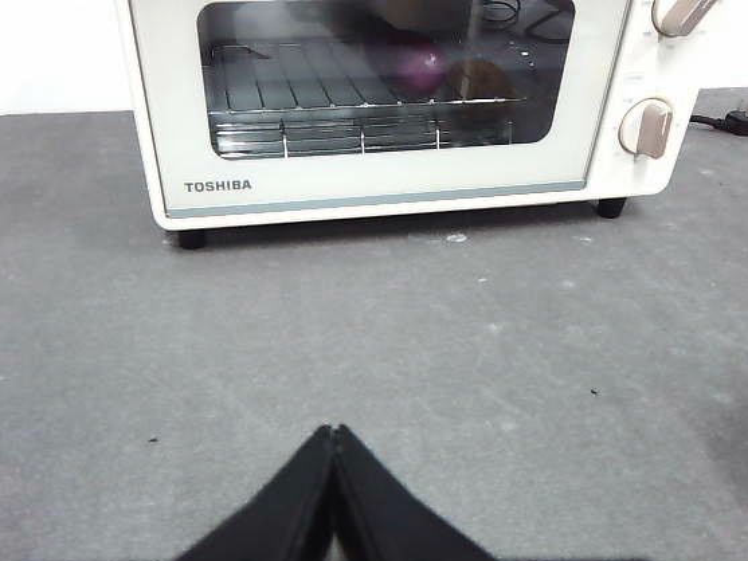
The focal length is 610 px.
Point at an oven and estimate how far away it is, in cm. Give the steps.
Pixel: (285, 110)
Edges: (136, 115), (688, 115)
Size in the image = 688 − 136 = 552 px
Real size ≈ 35.5 cm
Distance from the camera = focal length × real size ÷ size in the image = 610 × 35.5 ÷ 552 = 39.2 cm
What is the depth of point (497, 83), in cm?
38.5
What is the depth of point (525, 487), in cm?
26.3
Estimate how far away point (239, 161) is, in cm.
38.3
